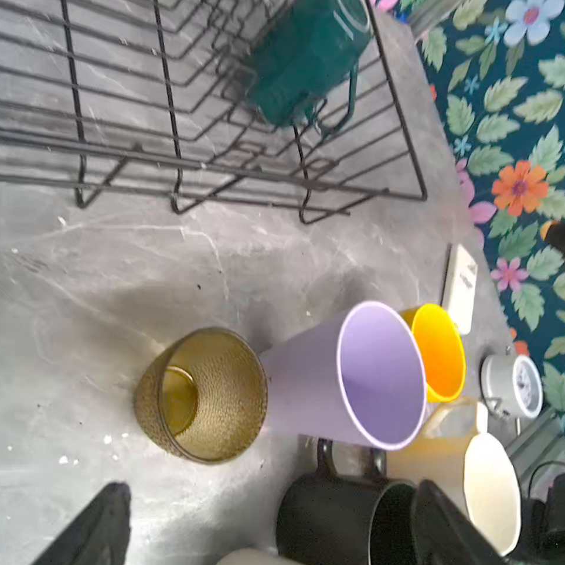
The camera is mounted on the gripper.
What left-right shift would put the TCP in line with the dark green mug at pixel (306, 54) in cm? right 3.3
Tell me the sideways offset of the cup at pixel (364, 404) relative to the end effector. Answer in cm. right 7.1
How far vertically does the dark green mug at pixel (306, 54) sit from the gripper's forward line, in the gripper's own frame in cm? up 10.0
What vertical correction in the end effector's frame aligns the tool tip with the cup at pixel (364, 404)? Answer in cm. down 12.2
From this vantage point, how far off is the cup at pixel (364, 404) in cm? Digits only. 29.4
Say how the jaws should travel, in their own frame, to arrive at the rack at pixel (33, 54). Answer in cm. left 17.9, then up 9.8, then forward 27.9
